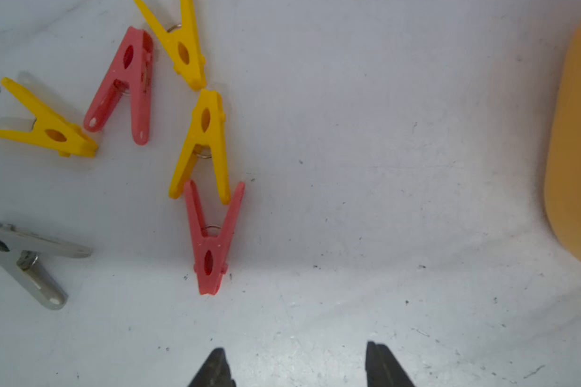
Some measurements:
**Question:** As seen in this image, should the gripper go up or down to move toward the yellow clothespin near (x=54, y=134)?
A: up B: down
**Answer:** A

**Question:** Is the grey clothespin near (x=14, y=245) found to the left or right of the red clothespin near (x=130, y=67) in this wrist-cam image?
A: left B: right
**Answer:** A

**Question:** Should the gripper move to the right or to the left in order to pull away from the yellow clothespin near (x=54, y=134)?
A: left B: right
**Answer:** B

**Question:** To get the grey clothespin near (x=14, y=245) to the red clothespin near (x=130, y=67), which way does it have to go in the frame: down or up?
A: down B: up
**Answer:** B

